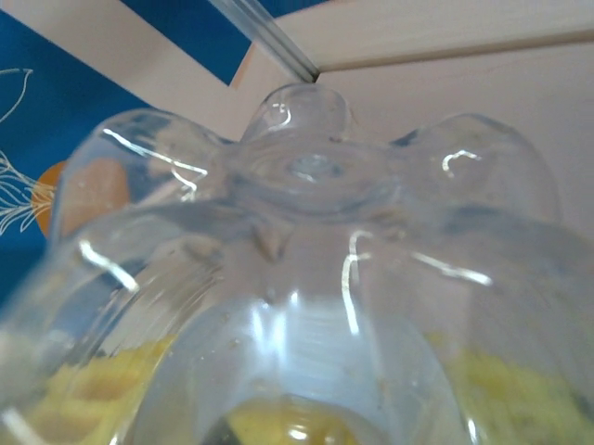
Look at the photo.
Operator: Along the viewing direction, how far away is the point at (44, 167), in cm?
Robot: About 51.5 cm
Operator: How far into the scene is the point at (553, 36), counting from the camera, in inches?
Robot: About 16.9 in
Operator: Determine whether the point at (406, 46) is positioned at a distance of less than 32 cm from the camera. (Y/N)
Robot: N
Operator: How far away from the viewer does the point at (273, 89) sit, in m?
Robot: About 0.733 m
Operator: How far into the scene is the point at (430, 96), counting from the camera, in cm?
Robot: About 51.4 cm
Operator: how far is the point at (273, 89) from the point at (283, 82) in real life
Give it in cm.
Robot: About 3.1 cm
